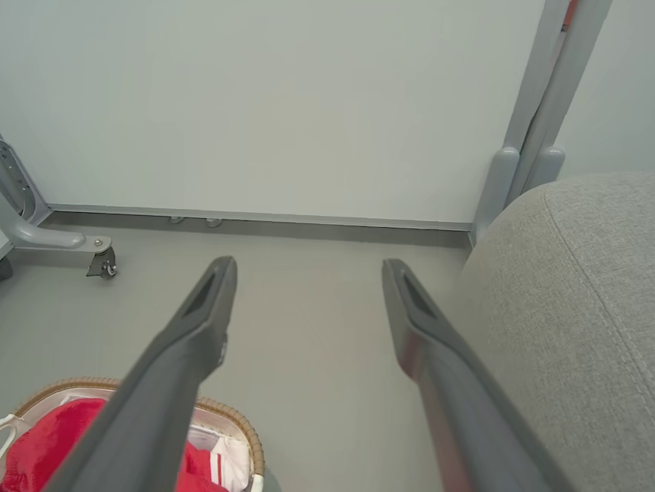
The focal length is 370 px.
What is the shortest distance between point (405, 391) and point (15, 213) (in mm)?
790

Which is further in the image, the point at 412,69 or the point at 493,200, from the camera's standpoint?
the point at 493,200

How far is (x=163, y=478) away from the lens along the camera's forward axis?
61mm

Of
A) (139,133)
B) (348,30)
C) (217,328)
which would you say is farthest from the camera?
(139,133)

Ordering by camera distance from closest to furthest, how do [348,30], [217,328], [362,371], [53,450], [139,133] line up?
[217,328] < [53,450] < [348,30] < [362,371] < [139,133]

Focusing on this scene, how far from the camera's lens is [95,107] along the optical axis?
2.005 feet

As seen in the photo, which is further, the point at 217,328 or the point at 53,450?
the point at 53,450

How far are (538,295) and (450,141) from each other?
14.73 inches

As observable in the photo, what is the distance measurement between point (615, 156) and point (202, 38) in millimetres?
676

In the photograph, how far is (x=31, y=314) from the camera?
650 millimetres

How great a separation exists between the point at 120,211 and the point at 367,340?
60.2cm

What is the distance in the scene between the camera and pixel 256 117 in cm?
60.4

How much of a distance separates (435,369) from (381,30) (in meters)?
0.54

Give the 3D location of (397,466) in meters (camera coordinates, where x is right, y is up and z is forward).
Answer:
(0.089, -0.283, 0.478)

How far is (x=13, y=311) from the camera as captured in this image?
655 millimetres

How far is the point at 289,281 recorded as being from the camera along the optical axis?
0.71 meters

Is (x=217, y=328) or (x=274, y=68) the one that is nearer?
(x=217, y=328)

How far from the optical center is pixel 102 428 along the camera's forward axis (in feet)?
0.19

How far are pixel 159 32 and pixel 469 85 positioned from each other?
0.47 m

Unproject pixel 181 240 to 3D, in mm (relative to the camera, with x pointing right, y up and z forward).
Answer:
(-332, 13, 805)

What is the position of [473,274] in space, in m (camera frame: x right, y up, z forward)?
(0.160, -0.031, 0.418)

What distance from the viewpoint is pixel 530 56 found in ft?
1.71

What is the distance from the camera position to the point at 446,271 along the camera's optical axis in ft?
2.40
